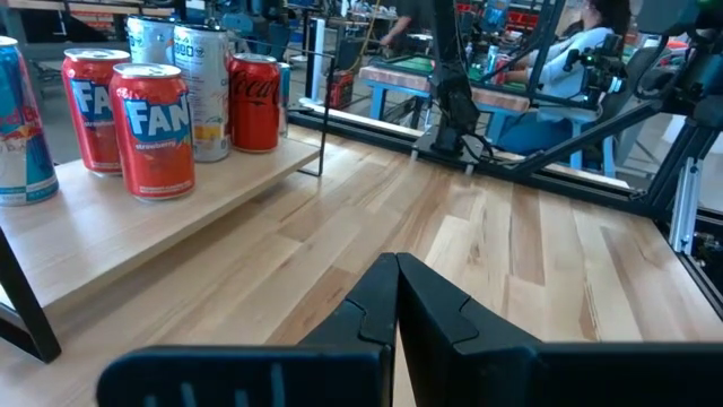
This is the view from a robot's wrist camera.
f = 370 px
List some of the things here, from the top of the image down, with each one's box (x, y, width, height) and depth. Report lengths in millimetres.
1. white soda can: [127, 16, 48, 48], 396 mm
2. white soda can: [174, 24, 55, 138], 388 mm
3. red Coca-Cola can: [62, 49, 68, 126], 339 mm
4. red Fanta can: [110, 63, 85, 137], 310 mm
5. wooden shelf: [0, 140, 319, 173], 288 mm

